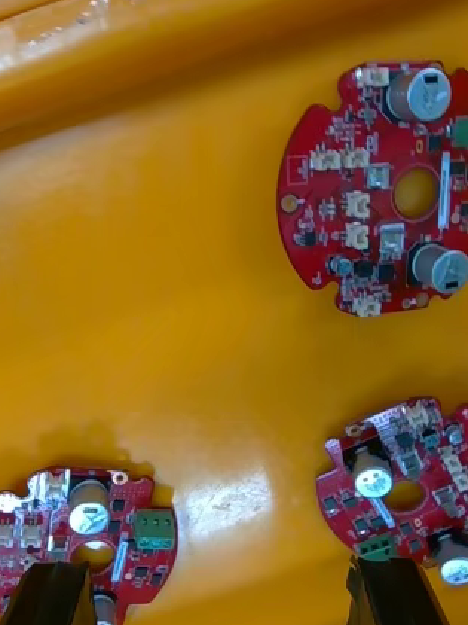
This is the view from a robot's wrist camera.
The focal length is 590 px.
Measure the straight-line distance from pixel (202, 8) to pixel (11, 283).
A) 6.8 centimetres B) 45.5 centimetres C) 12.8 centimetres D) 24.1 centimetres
C)
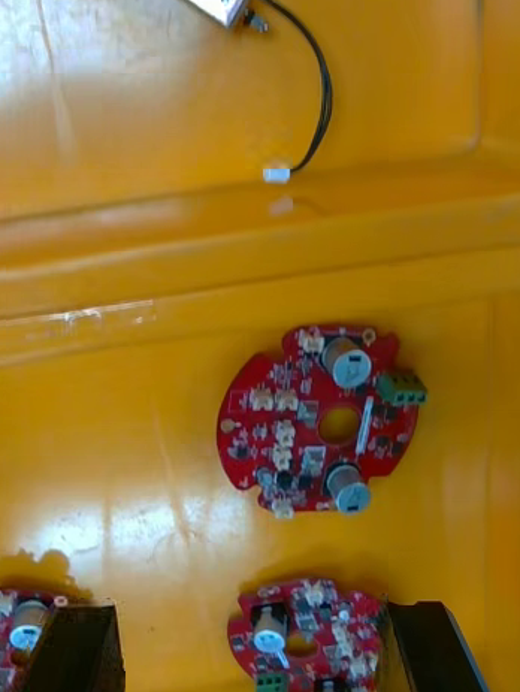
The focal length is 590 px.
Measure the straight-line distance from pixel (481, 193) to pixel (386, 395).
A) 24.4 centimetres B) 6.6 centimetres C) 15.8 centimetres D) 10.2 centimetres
D)
